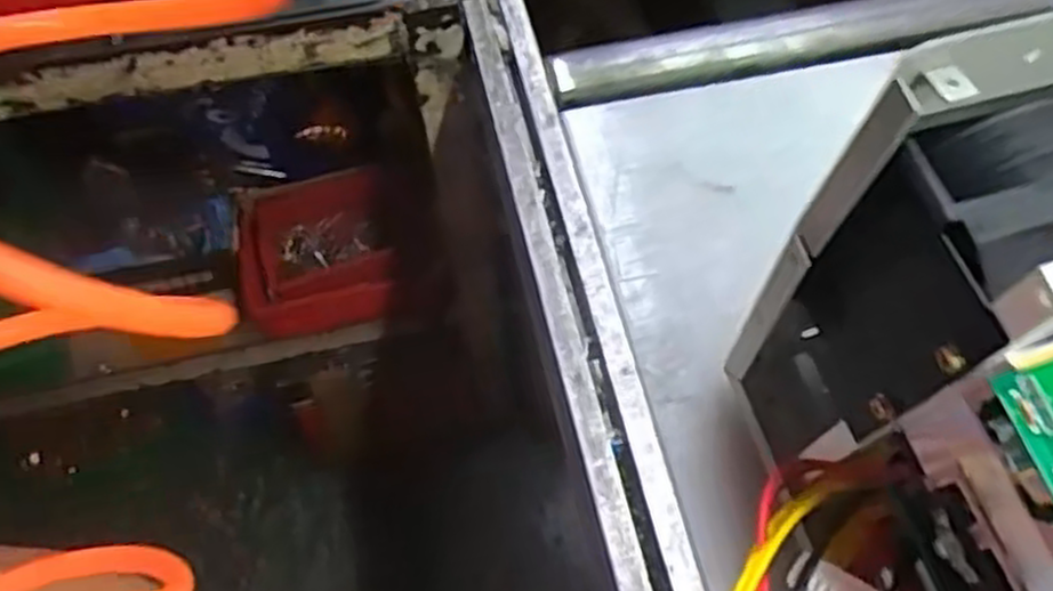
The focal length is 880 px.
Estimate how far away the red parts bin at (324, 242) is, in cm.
87.5
